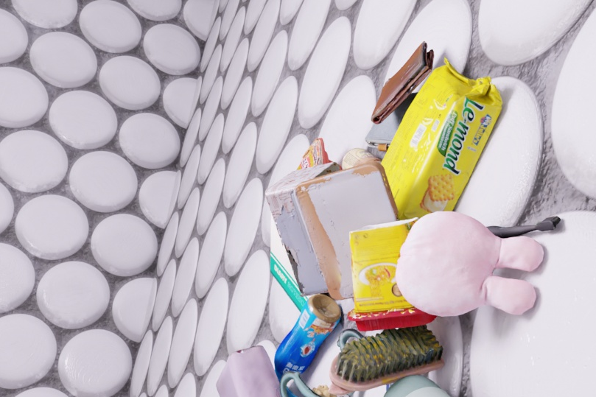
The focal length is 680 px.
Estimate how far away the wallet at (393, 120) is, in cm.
110.6
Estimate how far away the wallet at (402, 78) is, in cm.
104.8
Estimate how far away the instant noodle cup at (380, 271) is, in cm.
85.3
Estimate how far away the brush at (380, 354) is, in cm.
83.1
